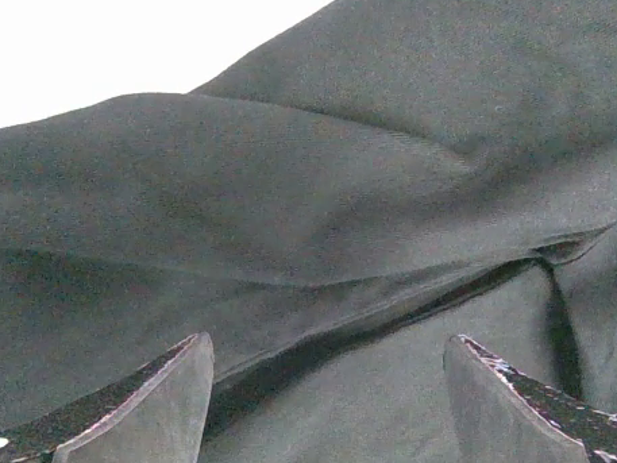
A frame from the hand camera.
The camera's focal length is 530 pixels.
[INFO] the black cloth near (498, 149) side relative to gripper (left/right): right
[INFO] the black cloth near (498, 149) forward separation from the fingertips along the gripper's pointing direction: 4.7 cm
